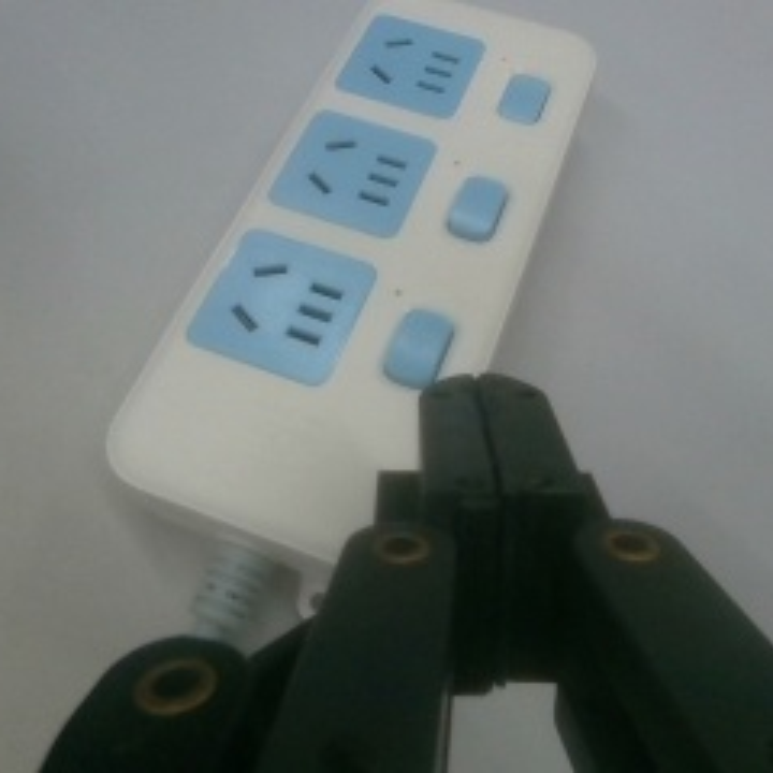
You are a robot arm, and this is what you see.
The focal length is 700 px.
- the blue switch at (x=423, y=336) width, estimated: 0.011 metres.
